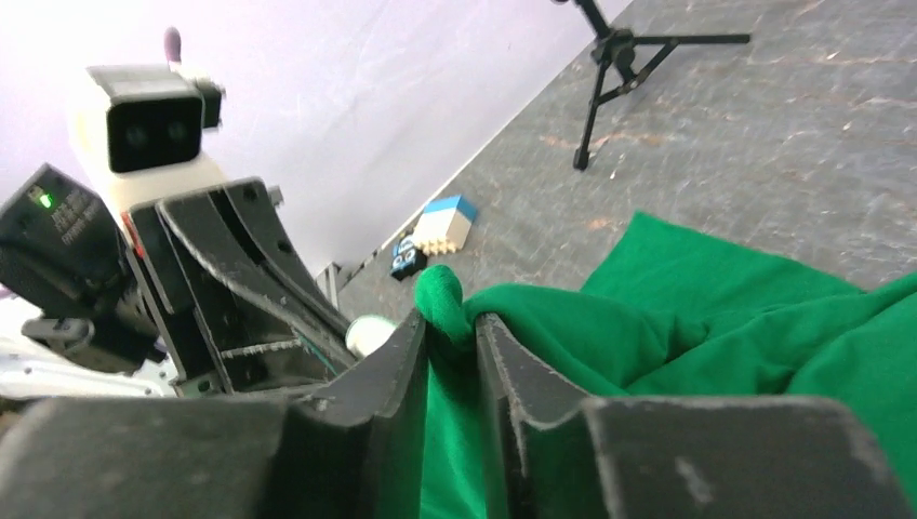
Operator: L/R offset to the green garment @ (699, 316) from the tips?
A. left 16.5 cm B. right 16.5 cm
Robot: B.
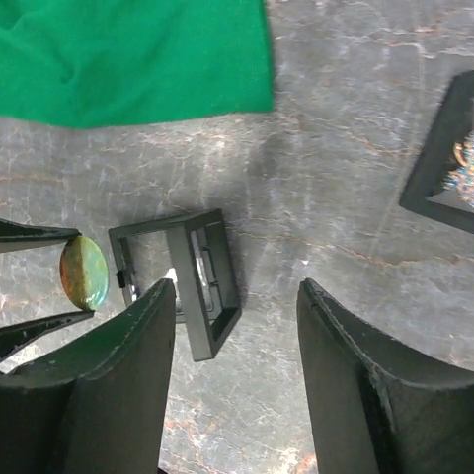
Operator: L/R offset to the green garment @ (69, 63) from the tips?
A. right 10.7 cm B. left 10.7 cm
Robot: B.
